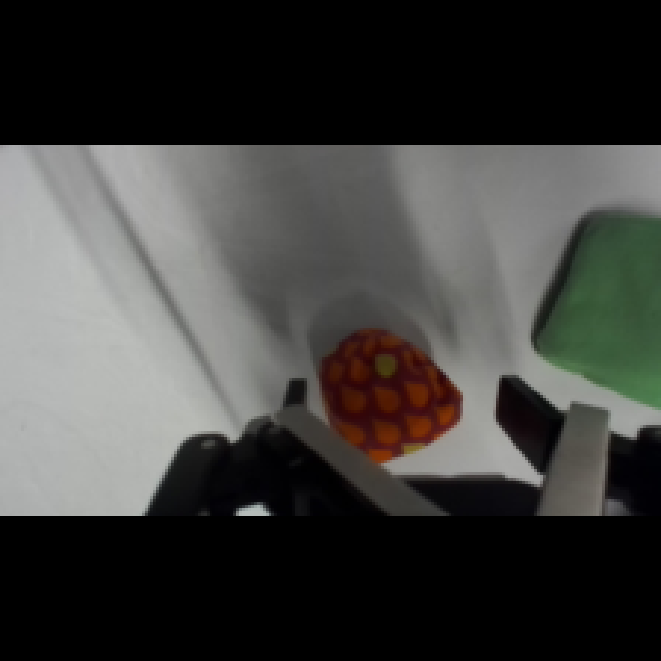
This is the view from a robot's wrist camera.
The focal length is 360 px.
* **depth reading for point x=184, y=290:** 7.6 inches.
* **distance from point x=54, y=281 to the red ball near x=388, y=393:** 7.3 inches.
* **point x=54, y=281 camera range:** 7.5 inches.
